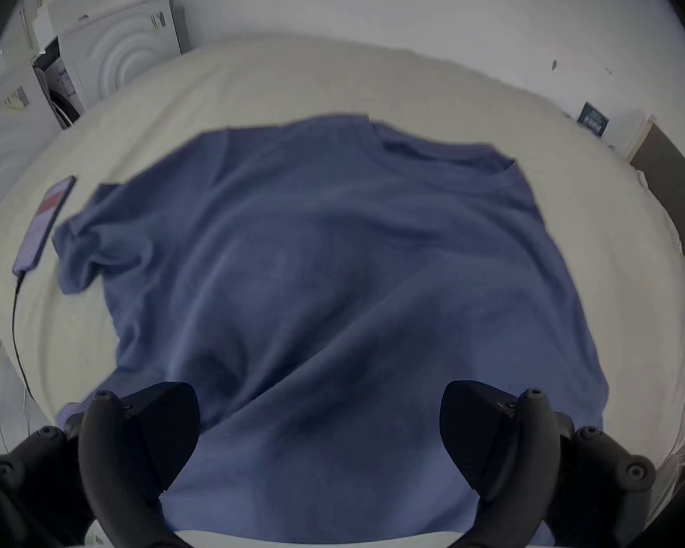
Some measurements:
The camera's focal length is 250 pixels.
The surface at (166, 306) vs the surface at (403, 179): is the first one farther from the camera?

no

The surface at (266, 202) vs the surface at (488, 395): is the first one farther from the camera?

yes

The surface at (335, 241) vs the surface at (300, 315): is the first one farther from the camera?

yes

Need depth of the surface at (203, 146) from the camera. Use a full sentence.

The distance from the camera to the surface at (203, 146) is 0.197 metres.

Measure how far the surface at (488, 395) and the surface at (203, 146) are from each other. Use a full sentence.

distance from the surface at (488, 395) to the surface at (203, 146) is roughly 0.281 metres

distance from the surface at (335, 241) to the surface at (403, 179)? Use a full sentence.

The Euclidean distance from the surface at (335, 241) to the surface at (403, 179) measures 0.097 metres.

